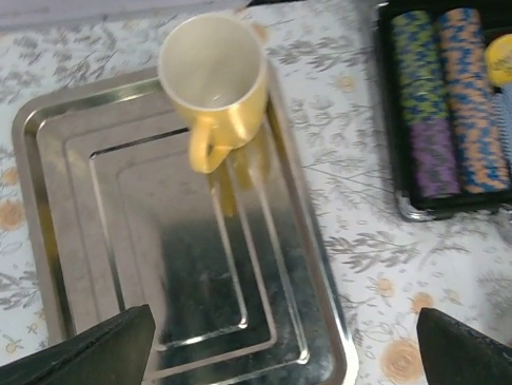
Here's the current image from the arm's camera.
Question: fingertips—the ridged silver metal tray at pixel (62, 211) distance?
Answer: Approximately 35.4 centimetres

Question: Left of the end effector or right of it, where's the yellow mug at pixel (215, 79)?
Answer: Left

Question: By how much should the gripper move forward to bring its tips level with the yellow mug at pixel (215, 79)?
Answer: Approximately 30.0 centimetres

